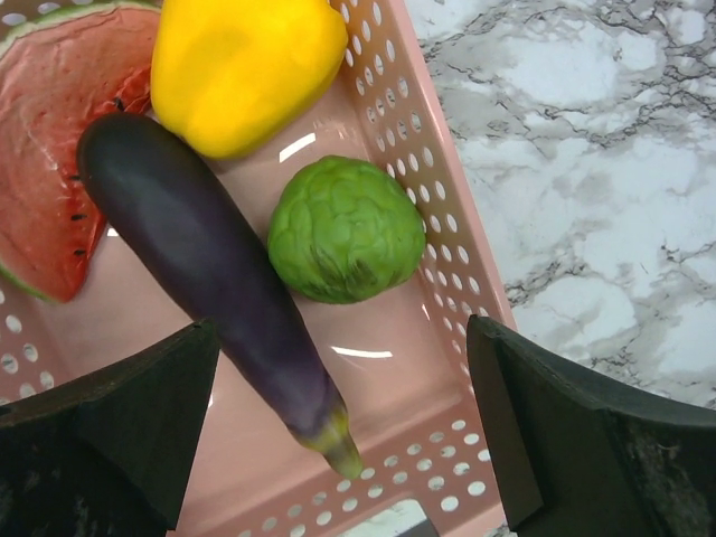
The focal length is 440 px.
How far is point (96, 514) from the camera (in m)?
0.080
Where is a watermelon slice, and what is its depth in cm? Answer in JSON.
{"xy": [75, 64], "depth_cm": 18.4}
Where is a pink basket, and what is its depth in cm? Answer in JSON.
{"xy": [392, 349], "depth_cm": 26.2}
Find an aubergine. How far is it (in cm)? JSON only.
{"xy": [162, 198], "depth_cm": 18.3}
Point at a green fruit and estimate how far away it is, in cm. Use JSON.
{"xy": [347, 235], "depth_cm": 17.7}
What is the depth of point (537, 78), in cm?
26.6
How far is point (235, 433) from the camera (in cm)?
24.7
